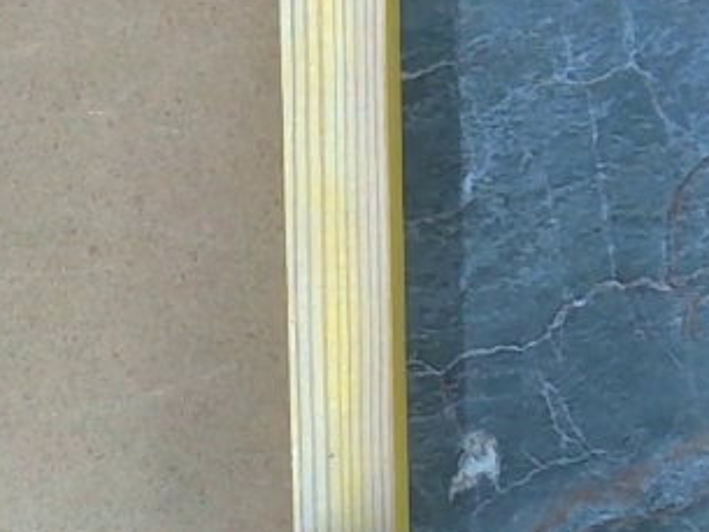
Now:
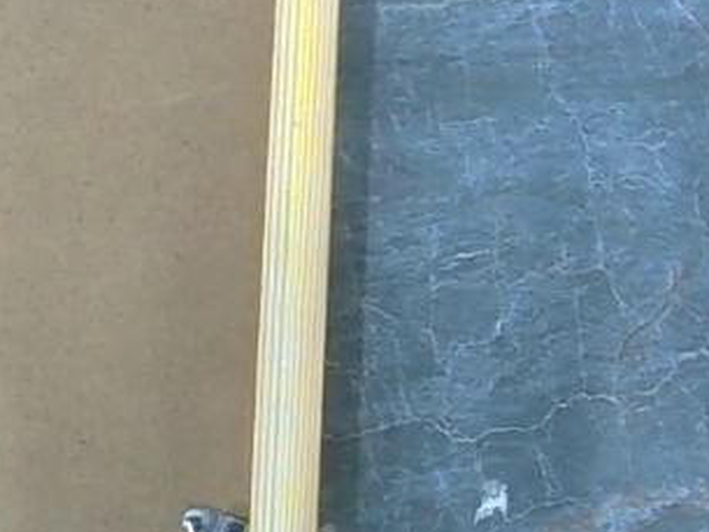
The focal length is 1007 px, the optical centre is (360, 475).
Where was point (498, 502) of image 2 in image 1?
[485, 465]
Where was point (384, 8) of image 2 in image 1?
out of view
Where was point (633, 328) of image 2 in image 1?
[691, 164]
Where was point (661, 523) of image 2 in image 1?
out of view
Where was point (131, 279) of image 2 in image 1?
out of view
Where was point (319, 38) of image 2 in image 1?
out of view
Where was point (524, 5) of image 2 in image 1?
out of view
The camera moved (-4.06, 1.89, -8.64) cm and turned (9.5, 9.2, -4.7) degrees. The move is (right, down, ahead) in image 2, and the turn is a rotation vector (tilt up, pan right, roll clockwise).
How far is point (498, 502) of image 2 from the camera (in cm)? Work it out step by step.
Match in image 1: (485, 465)
Lens distortion: small
With the camera's turn undone = (485, 465) rotated by (-9.5, -9.2, 4.7) degrees = (317, 637)
Parallax in x = 317 - 498 = -181 px
Pixels from centre = 317 - 360 = -43 px
Depth = (focal length * move right - pixels from centre * move ahead) / parallax = (1007 * (-4.06) - (-43) * (-8.64)) / (-181) = (-4088.42 - 371.52) / (-181) = -4459.94 / (-181) = 24.6 cm
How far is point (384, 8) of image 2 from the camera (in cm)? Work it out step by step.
Match in image 1: out of view, so can't triangulate
Estimated depth ~ 25.6 cm
